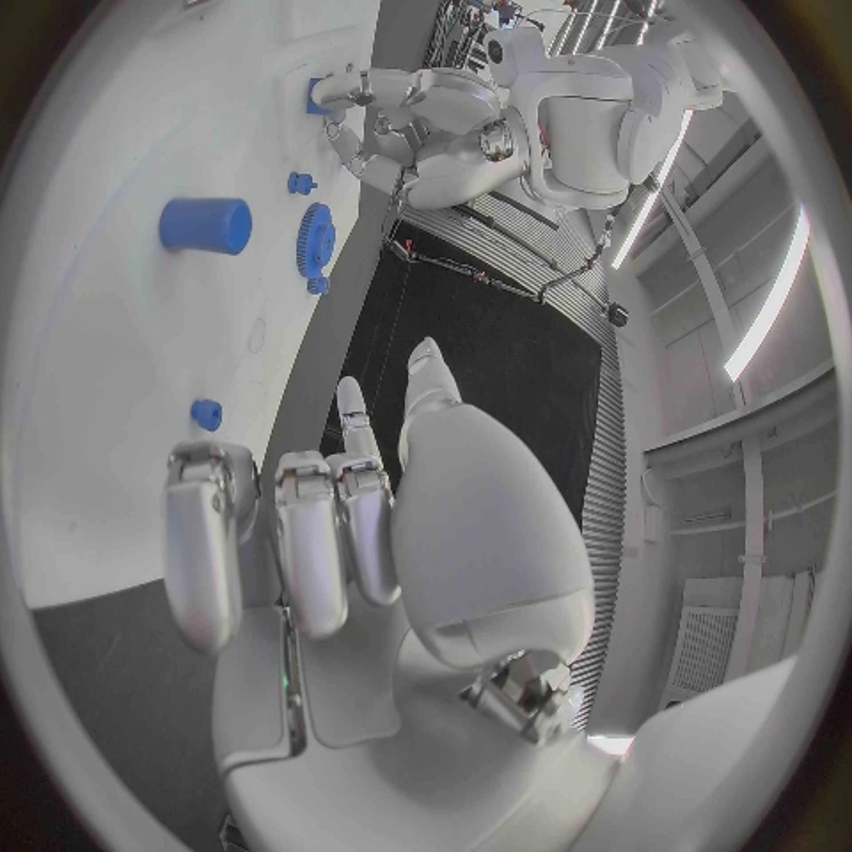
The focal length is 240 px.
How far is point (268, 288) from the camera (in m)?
0.155
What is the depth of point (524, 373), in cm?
106.3
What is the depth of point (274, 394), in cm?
21.8
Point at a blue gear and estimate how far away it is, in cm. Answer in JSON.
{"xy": [316, 236], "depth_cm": 18.3}
